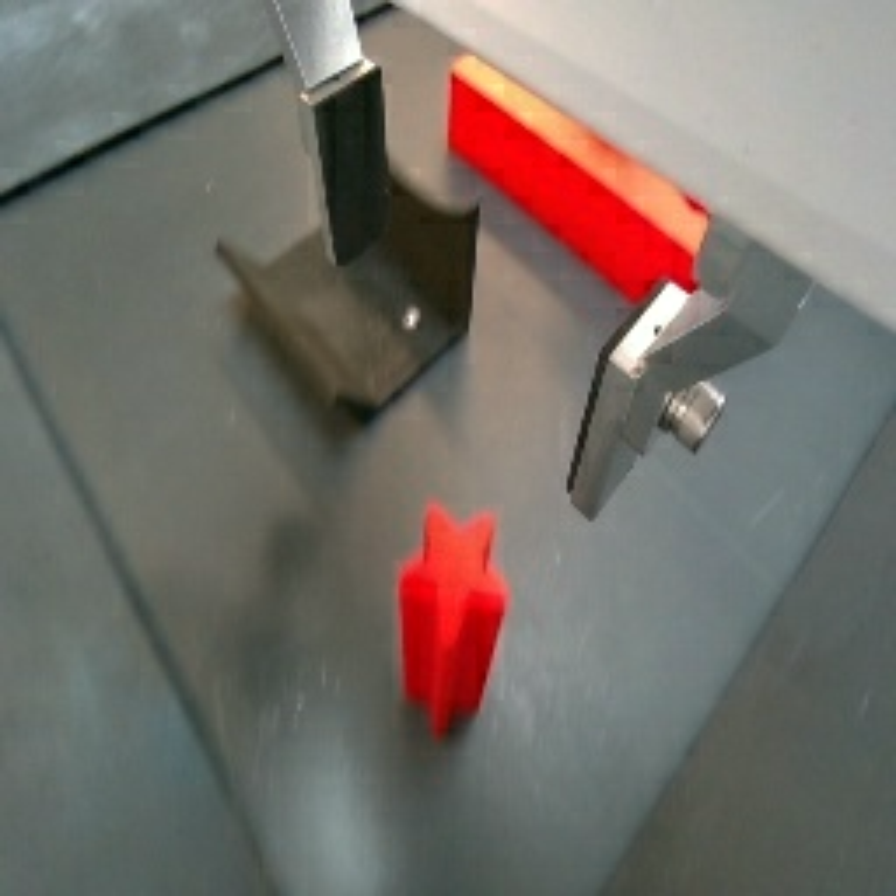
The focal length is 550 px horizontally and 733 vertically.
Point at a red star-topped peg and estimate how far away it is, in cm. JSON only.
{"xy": [453, 603], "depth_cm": 17.1}
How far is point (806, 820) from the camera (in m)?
0.197
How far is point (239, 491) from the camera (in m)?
0.302
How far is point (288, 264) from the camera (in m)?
0.368
